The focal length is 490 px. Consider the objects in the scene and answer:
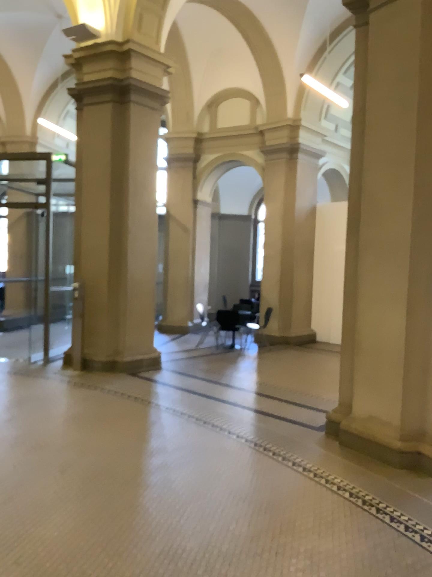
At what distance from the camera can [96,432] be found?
452 centimetres

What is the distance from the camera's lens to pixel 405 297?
3902 millimetres

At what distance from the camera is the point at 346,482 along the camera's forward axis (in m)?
3.67

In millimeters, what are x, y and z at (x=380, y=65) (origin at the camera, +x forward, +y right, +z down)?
(4219, 1433, -1878)

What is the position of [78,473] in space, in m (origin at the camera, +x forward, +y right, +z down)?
(3.67, -1.03, 1.44)

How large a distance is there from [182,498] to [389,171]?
3.06 m

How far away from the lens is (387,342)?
4105 millimetres

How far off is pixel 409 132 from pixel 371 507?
9.38 feet

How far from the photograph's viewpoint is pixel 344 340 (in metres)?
4.49

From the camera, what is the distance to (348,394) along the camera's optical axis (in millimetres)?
4492

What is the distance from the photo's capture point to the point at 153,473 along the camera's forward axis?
12.1 ft

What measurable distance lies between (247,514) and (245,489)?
0.35 meters

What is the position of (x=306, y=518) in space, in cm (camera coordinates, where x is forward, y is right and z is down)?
(313, 58, 152)

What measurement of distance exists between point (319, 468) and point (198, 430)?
1278 millimetres

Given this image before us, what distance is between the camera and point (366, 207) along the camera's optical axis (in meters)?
4.34

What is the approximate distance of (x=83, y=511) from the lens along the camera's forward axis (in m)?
3.11
